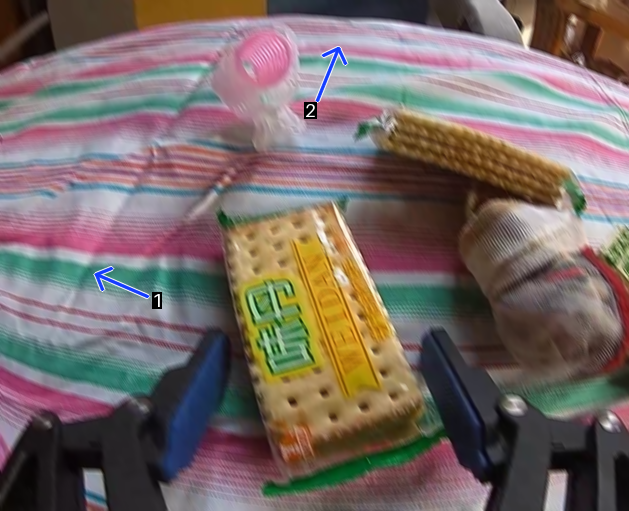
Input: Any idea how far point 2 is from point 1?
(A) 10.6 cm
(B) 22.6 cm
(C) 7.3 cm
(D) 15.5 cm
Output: (B)
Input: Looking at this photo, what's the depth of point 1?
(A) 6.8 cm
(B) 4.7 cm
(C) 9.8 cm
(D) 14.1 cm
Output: (D)
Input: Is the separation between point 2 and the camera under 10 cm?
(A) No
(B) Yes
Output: (A)
